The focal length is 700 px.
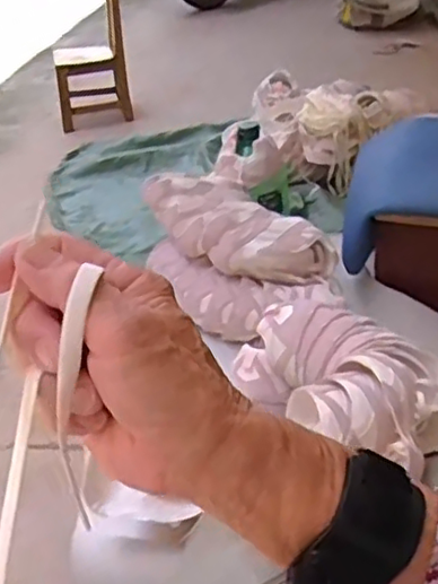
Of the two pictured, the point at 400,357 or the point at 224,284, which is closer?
the point at 400,357

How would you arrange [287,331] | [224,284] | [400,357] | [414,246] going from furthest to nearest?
[414,246] → [224,284] → [287,331] → [400,357]

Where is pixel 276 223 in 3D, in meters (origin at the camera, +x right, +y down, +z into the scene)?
(0.121, -0.146, 1.473)

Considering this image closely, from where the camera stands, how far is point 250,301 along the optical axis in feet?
4.732

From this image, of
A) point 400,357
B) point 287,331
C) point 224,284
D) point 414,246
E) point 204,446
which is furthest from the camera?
point 414,246

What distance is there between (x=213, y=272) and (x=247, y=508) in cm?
120.9

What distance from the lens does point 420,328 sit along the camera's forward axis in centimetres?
150.2

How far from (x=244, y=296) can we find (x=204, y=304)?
0.276ft

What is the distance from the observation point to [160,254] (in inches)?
62.83

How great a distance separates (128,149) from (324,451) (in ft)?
7.645

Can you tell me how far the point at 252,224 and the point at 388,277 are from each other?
63.7 cm

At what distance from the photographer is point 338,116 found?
210.1cm

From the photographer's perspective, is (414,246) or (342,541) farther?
(414,246)

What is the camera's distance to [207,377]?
10.62 inches

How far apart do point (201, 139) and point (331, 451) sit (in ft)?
7.842

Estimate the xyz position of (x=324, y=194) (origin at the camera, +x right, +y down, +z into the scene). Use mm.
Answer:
(320, -295, 2106)

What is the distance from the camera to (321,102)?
2132mm

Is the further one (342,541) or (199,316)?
(199,316)

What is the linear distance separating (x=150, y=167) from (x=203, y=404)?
228.2cm

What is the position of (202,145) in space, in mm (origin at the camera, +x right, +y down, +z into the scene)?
(-59, -528, 2499)

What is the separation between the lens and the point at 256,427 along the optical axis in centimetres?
27.0

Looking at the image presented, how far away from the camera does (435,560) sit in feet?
0.904

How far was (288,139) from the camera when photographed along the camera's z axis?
2189 mm
